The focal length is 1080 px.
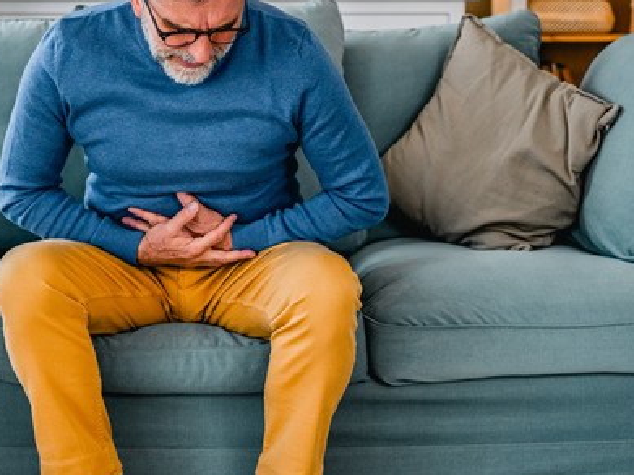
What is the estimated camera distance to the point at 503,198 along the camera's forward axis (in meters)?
2.11

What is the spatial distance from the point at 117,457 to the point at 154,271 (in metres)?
0.31

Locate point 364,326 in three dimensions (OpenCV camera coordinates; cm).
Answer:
(7, 14, 176)

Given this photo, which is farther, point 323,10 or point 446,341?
point 323,10

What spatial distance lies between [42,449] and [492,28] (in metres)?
1.35

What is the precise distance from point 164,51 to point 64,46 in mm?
188

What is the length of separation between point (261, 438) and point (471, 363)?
13.9 inches

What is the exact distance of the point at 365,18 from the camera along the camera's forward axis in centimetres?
422

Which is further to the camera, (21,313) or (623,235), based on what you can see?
(623,235)

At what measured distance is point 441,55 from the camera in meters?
2.32

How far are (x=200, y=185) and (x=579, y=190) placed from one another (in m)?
0.79

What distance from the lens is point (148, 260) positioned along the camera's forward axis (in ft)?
5.69

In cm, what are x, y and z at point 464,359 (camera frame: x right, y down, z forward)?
(23, 19, 175)

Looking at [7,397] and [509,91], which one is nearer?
[7,397]

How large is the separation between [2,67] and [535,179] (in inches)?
42.4

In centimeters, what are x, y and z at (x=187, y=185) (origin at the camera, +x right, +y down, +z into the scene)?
(-21, -8, 175)

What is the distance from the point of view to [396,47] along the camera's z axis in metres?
2.32

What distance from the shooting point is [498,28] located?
236 cm

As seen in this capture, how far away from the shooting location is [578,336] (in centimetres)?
177

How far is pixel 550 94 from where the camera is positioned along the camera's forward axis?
2170 millimetres

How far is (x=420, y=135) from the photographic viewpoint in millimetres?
2213
